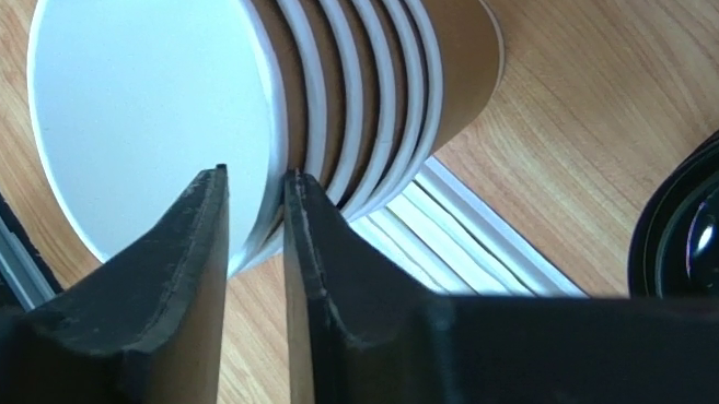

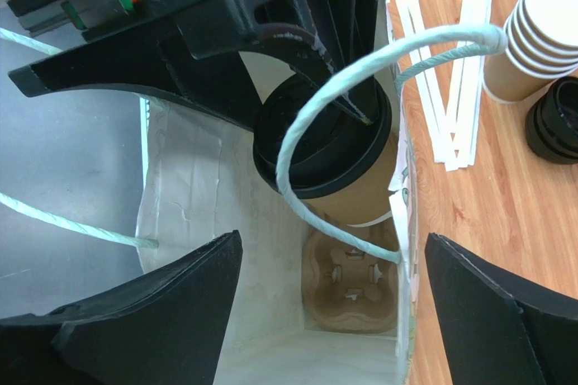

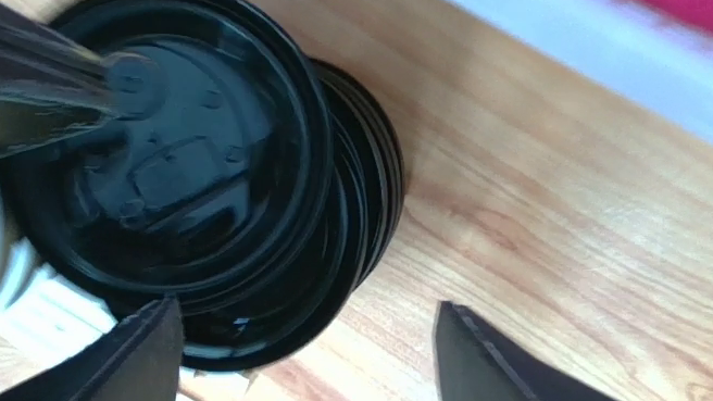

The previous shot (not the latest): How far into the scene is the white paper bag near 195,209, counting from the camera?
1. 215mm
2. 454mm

1. 215mm

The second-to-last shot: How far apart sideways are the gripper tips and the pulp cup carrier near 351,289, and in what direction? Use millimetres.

right by 19mm

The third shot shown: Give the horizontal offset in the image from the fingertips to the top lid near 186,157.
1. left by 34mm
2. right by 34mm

1. left by 34mm

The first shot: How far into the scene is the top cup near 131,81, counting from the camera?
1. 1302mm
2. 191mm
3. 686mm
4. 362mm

2. 191mm

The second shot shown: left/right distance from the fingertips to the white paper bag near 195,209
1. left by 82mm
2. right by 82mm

1. left by 82mm

